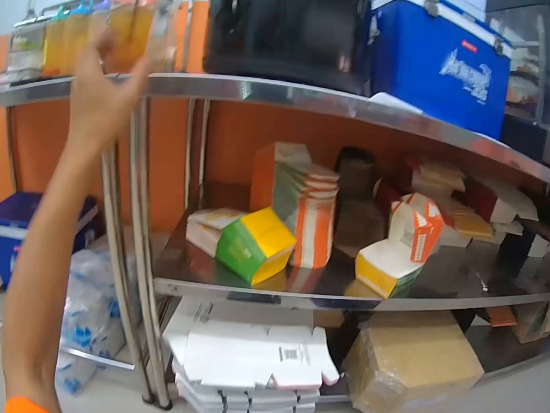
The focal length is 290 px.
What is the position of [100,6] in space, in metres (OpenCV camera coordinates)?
(-0.424, -0.528, 0.521)

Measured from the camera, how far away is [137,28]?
1.233 feet

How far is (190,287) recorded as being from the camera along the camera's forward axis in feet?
1.692

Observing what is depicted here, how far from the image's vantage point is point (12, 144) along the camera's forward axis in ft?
3.275

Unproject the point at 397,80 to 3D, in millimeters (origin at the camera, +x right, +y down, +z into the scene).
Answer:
(335, -339, 688)

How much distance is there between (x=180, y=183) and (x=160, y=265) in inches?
19.37

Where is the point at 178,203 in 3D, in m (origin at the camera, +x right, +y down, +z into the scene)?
(-0.352, -0.014, 1.033)

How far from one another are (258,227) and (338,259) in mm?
526

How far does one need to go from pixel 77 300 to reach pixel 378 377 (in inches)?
32.49

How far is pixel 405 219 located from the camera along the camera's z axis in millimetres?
552

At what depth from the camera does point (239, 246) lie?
54.1cm

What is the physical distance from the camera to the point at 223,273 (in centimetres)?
60.0

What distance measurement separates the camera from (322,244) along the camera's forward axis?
630 millimetres

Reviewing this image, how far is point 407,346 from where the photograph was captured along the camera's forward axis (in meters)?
0.651

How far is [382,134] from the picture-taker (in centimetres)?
94.4

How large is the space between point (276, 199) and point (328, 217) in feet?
0.400

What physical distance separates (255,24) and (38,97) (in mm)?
1064
